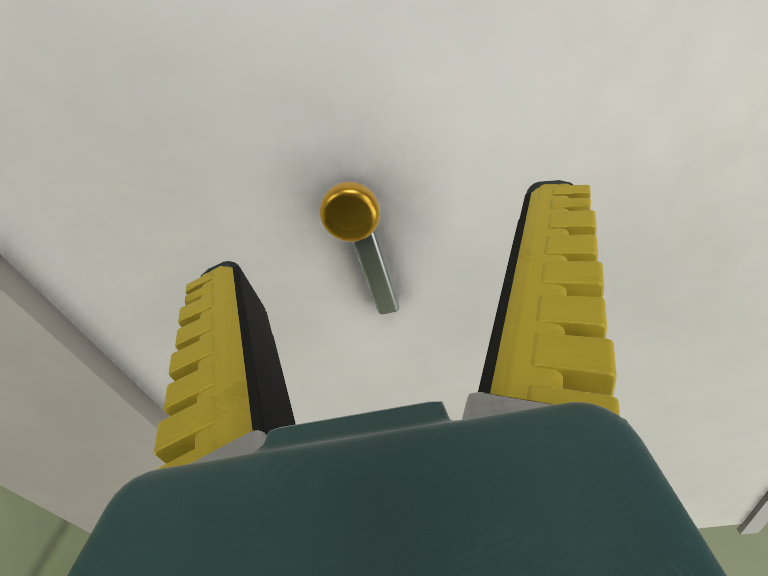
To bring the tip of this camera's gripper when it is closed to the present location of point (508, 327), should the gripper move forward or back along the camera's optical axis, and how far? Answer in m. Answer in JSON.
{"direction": "back", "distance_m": 0.064}

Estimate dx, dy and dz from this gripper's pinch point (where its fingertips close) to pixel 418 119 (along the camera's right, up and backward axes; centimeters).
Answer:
(1.7, 6.6, -2.9)

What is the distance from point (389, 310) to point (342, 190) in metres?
0.085

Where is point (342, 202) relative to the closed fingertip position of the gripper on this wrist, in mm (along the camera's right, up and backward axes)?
(-18, 26, -21)

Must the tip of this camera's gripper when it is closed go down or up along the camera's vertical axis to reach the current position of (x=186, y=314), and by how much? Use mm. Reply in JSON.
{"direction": "down", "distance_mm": 21}

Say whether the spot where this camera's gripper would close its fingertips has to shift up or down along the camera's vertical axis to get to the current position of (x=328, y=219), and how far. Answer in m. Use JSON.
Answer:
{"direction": "up", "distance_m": 0.019}

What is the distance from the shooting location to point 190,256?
0.212 m

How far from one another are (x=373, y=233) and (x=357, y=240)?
0.058 ft

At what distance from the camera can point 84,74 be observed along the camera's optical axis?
6.18 inches

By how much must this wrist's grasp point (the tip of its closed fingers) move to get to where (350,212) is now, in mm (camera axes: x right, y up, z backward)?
(-14, 22, -24)

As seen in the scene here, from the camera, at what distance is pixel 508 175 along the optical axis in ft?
0.605

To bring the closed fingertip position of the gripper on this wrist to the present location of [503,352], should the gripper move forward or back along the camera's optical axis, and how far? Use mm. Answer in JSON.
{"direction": "back", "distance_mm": 69}

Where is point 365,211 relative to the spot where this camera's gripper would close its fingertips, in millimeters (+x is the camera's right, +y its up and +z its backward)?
(-8, 22, -23)

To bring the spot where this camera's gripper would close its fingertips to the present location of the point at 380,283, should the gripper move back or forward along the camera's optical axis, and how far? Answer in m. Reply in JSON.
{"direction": "forward", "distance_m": 0.067}

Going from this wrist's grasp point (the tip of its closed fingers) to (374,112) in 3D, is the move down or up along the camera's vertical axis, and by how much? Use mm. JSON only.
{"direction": "up", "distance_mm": 69}

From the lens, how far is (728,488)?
1.270ft

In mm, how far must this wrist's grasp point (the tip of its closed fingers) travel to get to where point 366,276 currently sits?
65

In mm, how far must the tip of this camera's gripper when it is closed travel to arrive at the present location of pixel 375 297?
75

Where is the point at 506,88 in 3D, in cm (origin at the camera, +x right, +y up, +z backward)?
(5.5, 8.9, -16.1)
